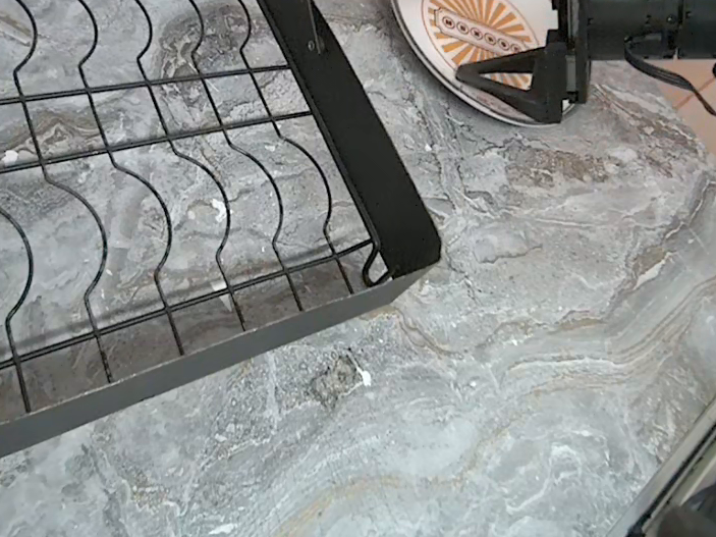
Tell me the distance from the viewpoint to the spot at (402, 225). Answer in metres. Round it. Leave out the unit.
0.40
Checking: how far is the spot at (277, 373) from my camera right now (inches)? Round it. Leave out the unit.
15
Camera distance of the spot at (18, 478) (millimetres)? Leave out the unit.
301
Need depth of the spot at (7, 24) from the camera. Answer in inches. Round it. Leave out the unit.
15
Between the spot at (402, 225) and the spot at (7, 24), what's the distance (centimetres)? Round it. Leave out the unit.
26
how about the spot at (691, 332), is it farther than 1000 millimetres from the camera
No
